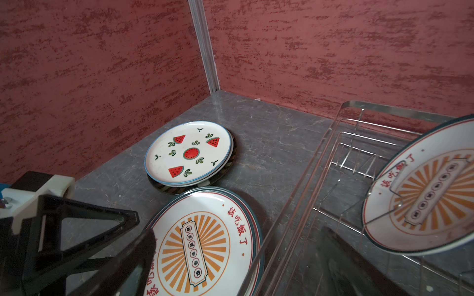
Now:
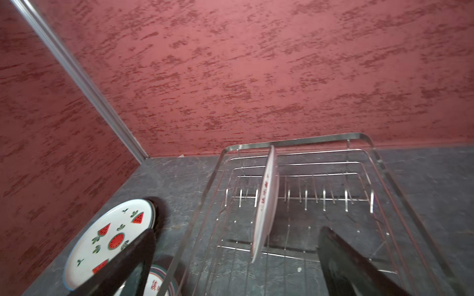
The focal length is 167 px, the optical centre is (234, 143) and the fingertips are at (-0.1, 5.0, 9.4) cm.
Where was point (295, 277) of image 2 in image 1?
[421, 293]
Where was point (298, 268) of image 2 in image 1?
[427, 285]
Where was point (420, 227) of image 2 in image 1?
out of view
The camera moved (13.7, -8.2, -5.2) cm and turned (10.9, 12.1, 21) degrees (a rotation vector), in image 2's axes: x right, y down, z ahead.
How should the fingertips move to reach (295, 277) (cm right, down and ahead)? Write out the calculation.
Match in image 1: (421, 293)
Lens distortion: small
With the camera's turn undone = (421, 293) rotated by (-10.9, -12.1, -21) degrees = (415, 245)
Disparity in x = 415 - 295 = 120 px
Pixels from centre = 415 - 234 = 181 px
Depth = (focal length * move right - pixels from centre * move ahead) / disparity = (167 * 13.7 - 181 * (-5.2)) / 120 = (2287.9 - (-941.2)) / 120 = 3229.1 / 120 = 26.9 cm
Right of the camera: about 9.9 cm
Down from the camera: about 20.2 cm
Offset = (right, down, depth) - fingertips = (9.9, 20.2, 26.9) - (-0.1, 5.0, 9.4) = (10.0, 15.2, 17.5) cm
Is that point where the fingertips would close? no
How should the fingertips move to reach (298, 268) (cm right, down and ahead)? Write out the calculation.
Match in image 1: (427, 285)
Lens distortion: small
With the camera's turn undone = (427, 285) rotated by (-10.9, -12.1, -21) degrees = (415, 235)
Disparity in x = 415 - 298 = 117 px
Pixels from centre = 415 - 234 = 181 px
Depth = (focal length * move right - pixels from centre * move ahead) / disparity = (167 * 13.7 - 181 * (-5.2)) / 117 = (2287.9 - (-941.2)) / 117 = 3229.1 / 117 = 27.6 cm
Right of the camera: about 10.7 cm
Down from the camera: about 19.3 cm
Offset = (right, down, depth) - fingertips = (10.7, 19.3, 27.6) - (-0.1, 5.0, 9.4) = (10.8, 14.3, 18.2) cm
Is that point where the fingertips would close? no
